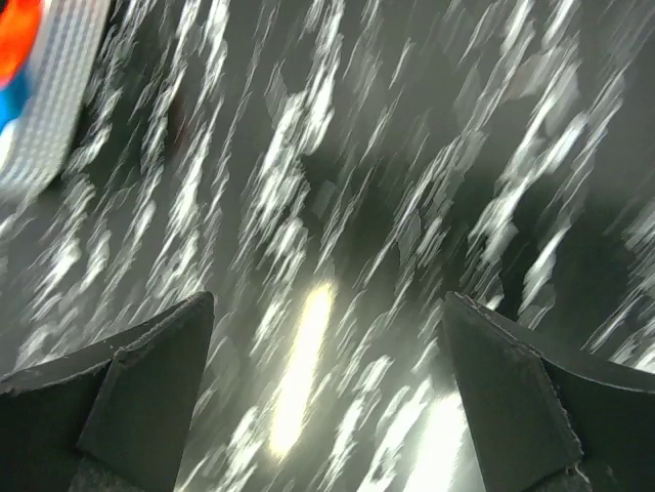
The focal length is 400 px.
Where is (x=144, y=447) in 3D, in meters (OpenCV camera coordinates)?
(-0.045, 0.047, 0.096)

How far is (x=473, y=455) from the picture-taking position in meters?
0.327

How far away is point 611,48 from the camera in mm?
312

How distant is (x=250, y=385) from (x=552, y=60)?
1.309 ft

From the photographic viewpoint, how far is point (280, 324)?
393 millimetres

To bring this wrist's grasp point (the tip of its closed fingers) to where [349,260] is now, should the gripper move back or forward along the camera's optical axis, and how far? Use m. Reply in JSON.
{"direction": "forward", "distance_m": 0.224}

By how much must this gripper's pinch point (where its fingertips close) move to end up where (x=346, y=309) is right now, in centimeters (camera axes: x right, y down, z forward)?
(1.5, 3.5, 22.2)

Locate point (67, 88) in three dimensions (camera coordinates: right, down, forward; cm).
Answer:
(-31.1, -19.0, 46.6)

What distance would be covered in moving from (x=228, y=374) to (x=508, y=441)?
354mm

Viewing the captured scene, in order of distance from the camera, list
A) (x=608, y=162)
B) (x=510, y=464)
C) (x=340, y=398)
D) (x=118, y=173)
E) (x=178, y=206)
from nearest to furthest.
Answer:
1. (x=510, y=464)
2. (x=608, y=162)
3. (x=340, y=398)
4. (x=178, y=206)
5. (x=118, y=173)

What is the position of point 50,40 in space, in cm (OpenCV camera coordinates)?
(-29.5, -22.0, 41.6)

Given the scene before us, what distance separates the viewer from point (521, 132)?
33.0cm

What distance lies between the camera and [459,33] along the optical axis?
35.3cm

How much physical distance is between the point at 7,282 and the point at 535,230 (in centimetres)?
63.9

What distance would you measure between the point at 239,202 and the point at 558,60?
0.314 m

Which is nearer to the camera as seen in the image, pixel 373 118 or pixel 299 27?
pixel 373 118

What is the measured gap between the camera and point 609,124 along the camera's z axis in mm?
309

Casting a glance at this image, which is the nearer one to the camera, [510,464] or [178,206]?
[510,464]

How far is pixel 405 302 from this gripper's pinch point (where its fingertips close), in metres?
0.217

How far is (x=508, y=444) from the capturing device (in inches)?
3.87

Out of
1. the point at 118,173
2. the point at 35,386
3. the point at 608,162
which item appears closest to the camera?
the point at 35,386

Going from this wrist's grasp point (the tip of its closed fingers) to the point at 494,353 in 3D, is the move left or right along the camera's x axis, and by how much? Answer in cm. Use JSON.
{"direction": "right", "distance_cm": 4.6}

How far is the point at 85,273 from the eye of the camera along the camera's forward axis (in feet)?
1.593

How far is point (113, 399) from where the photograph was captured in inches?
3.23

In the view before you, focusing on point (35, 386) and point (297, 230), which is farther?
point (297, 230)

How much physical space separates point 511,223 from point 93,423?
32.3cm

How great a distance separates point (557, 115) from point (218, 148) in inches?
12.75
